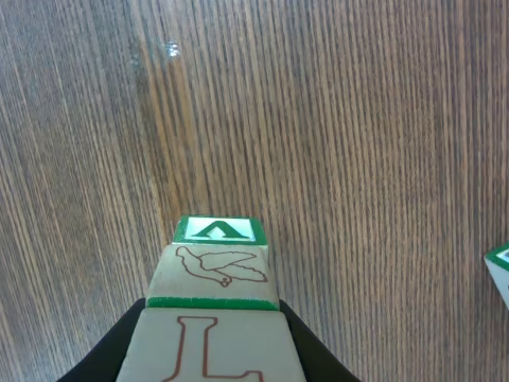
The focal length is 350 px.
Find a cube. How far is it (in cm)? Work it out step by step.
Location: (209, 345)
Edge pixels: (130, 344), (293, 344)
Apparent size = 293 - 130 = 163 px
Real size ≈ 3.2 cm
Distance from the camera = focal length × real size / apparent size = 350 × 3.2 / 163 = 6.9 cm
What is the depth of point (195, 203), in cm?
13.2
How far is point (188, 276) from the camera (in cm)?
8.9
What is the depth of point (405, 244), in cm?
13.3
